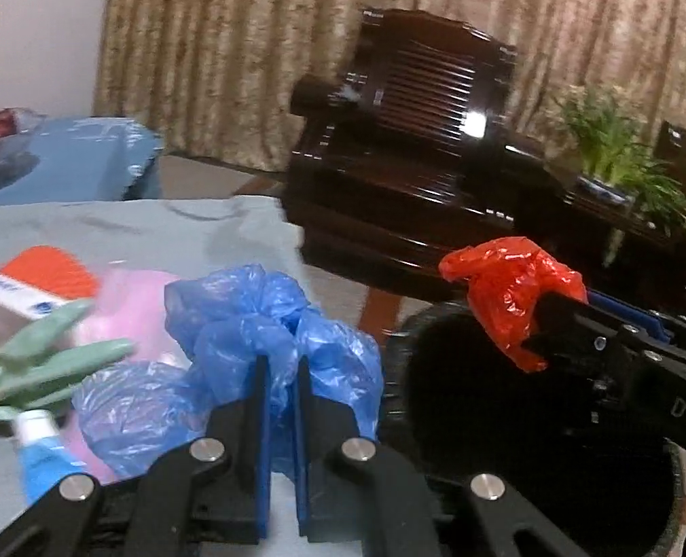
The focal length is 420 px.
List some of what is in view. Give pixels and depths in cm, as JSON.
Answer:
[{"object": "blue-and-white tube", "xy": [40, 452], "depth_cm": 18.3}, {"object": "small white box", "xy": [16, 299], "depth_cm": 22.7}]

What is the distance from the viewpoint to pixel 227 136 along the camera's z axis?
212.4 centimetres

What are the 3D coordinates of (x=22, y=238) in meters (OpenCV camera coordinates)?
(-0.357, -0.044, 0.367)

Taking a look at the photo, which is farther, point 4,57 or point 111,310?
point 4,57

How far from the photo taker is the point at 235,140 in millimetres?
2128

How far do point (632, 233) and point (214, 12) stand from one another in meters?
2.20

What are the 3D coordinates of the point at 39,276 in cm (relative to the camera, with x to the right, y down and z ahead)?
(-24.8, 0.0, 27.8)

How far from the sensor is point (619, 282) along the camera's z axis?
5.586 ft

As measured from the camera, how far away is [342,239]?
1.37 metres

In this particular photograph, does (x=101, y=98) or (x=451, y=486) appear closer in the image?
(x=451, y=486)

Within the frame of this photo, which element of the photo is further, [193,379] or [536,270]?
[536,270]

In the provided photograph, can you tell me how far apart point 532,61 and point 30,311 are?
2080 mm

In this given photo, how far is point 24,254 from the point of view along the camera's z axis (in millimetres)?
292

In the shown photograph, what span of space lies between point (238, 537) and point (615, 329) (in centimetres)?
14.8

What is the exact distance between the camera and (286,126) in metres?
2.07

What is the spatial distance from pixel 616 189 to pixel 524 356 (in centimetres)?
159.1

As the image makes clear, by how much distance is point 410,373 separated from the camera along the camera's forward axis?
32.0 centimetres

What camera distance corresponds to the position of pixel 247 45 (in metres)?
1.87
